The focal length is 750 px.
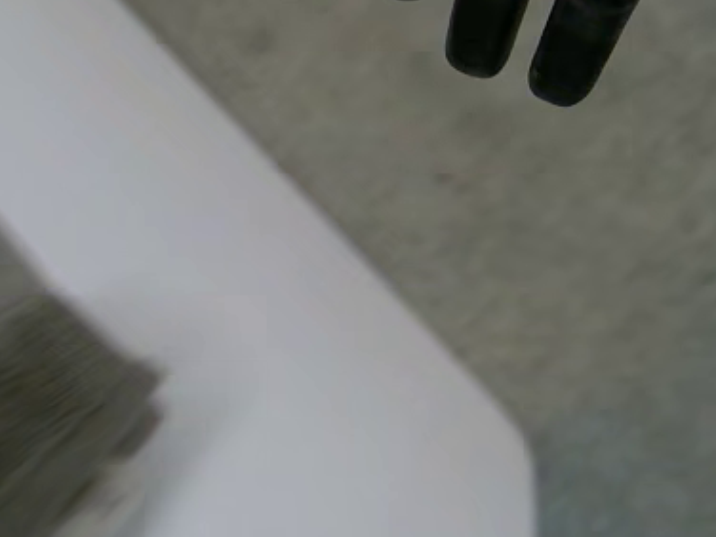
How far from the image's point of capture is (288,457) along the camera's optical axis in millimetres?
409

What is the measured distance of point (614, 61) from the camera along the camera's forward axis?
0.619m

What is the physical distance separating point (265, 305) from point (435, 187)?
23.7 cm

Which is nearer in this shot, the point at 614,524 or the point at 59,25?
the point at 59,25

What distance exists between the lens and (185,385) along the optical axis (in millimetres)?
381

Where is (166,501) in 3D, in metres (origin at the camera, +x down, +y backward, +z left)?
(0.102, -0.319, 0.083)

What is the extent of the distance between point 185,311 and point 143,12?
374mm

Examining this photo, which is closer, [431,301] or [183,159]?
[183,159]

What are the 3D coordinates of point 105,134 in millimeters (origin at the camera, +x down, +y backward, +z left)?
(-90, -486, 169)

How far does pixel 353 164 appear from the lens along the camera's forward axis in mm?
683

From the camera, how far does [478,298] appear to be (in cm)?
69.9

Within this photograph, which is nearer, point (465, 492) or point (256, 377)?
point (256, 377)

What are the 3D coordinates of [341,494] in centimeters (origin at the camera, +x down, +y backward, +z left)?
(12.6, -42.4, 1.0)

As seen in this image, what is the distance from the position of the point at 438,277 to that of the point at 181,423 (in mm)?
382

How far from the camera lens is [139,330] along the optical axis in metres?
0.382

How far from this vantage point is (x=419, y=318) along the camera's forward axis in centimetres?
71.5

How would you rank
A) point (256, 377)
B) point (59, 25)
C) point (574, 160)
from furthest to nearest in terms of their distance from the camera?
point (574, 160) > point (59, 25) > point (256, 377)

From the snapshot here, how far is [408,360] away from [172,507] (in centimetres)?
33.3

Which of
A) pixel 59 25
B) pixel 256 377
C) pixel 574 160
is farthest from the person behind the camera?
pixel 574 160

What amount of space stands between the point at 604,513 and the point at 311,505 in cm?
44.1

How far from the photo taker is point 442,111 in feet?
2.148

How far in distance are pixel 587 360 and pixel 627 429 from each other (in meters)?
0.075

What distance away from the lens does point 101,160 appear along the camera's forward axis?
46.0 cm
